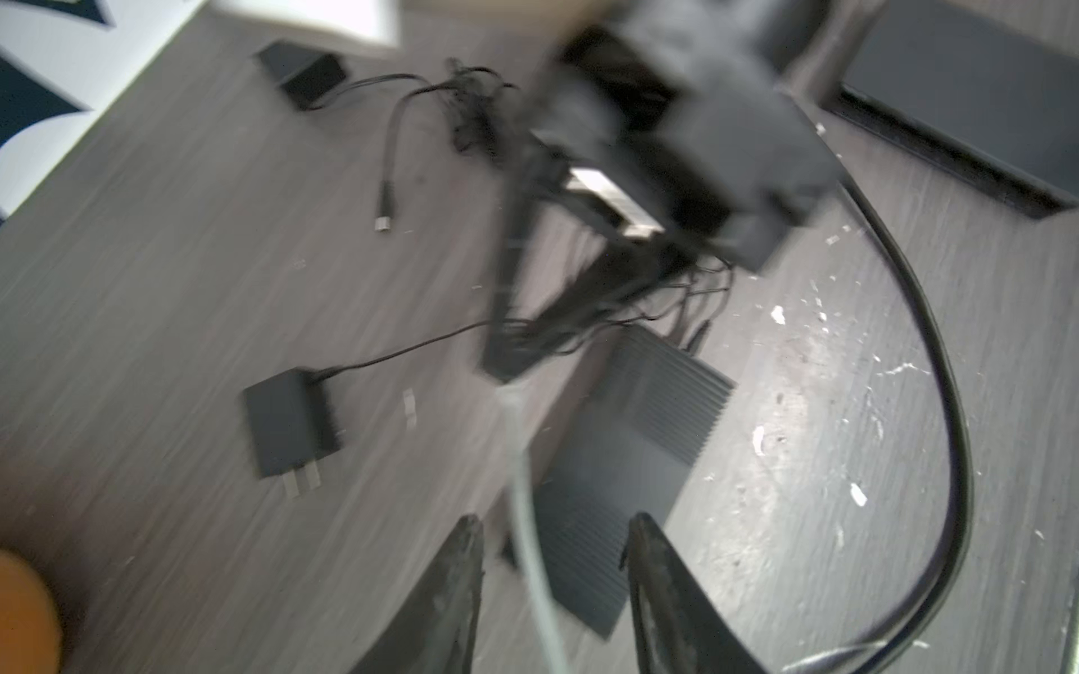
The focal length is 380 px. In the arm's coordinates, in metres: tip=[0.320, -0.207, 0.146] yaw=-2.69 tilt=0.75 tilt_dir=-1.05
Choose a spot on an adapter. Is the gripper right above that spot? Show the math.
Adapter: pixel (290, 417)
Spot straight below the gripper: (561, 487)
Error right in the image: about -0.152 m
Error up in the image: about 0.034 m
Image right, in the arm's axes = (cos(yaw), sin(yaw)) = (cos(-2.69), sin(-2.69)) = (-0.900, -0.436)
Image up, in the arm's axes = (-sin(yaw), cos(yaw)) = (0.436, -0.900)
Move = error right * image right + error up * image up = -0.152 * (-0.900, -0.436) + 0.034 * (0.436, -0.900) = (0.152, 0.036) m
Goal = tip + move = (0.320, -0.207) + (0.152, 0.036) = (0.472, -0.171) m
Length of the move = sqrt(0.152^2 + 0.036^2) = 0.156 m
Lined up (within 0.02 m)? 0.156 >= 0.02, so no
